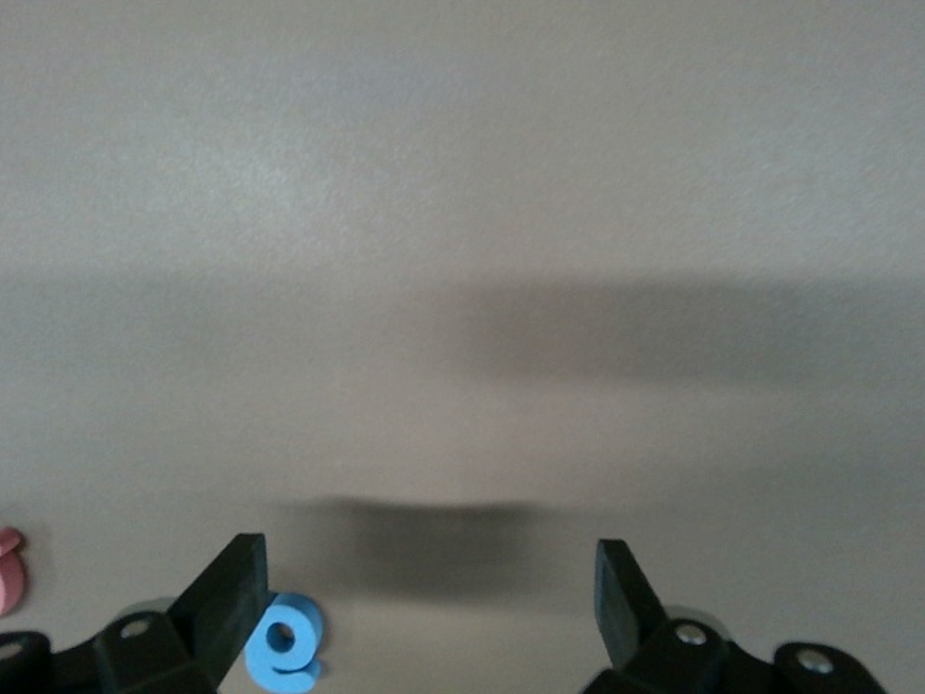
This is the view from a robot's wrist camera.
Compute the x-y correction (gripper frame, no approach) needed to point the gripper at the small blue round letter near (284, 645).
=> 51 mm to the left, 38 mm down
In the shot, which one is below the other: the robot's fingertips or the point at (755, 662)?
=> the point at (755, 662)
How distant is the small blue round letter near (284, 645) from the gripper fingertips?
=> approx. 67 mm
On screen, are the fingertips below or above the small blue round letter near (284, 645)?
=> above
